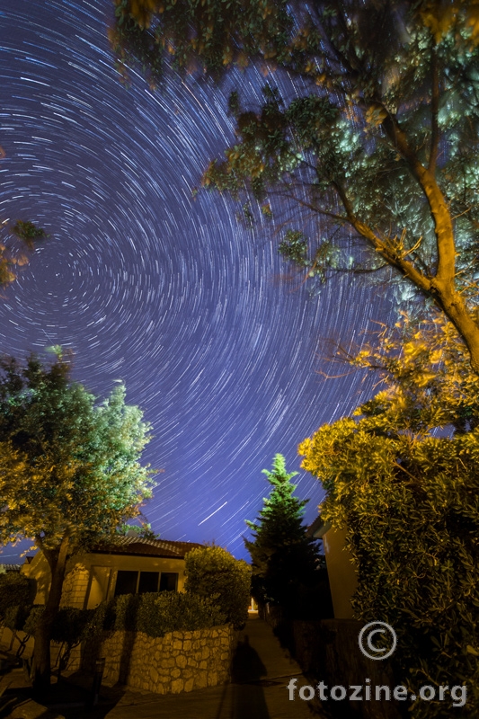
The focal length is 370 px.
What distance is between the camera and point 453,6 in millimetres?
3807

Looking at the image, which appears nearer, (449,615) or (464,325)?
(449,615)

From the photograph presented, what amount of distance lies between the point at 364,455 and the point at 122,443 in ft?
37.4

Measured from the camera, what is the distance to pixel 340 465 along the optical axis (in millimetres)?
5793

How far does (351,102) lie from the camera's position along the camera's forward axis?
288 inches

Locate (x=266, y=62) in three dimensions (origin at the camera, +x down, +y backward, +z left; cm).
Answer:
(-623, -772, -57)

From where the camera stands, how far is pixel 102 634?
42.1ft

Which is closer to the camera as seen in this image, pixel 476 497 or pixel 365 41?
pixel 476 497

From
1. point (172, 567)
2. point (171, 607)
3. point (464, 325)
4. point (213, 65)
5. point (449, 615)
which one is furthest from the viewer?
point (172, 567)

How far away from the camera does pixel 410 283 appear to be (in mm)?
8711

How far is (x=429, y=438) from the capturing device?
5.34 m

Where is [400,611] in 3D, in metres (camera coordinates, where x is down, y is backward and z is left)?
(2.99, -4.37, -1.91)

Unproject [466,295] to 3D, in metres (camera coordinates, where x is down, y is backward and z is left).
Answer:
(-1.15, -6.61, -4.08)

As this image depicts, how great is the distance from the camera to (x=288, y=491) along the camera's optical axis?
29000 millimetres

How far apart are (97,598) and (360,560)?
16.8m

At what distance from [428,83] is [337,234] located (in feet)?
10.3

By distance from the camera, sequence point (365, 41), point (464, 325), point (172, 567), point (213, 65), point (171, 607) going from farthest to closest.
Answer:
point (172, 567) → point (171, 607) → point (213, 65) → point (365, 41) → point (464, 325)

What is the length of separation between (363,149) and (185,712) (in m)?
12.8

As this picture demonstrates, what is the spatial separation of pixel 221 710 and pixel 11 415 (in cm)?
1078

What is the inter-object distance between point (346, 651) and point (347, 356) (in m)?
6.31

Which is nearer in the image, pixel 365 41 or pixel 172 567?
pixel 365 41

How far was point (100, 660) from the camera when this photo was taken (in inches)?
373

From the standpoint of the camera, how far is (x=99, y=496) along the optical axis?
501 inches
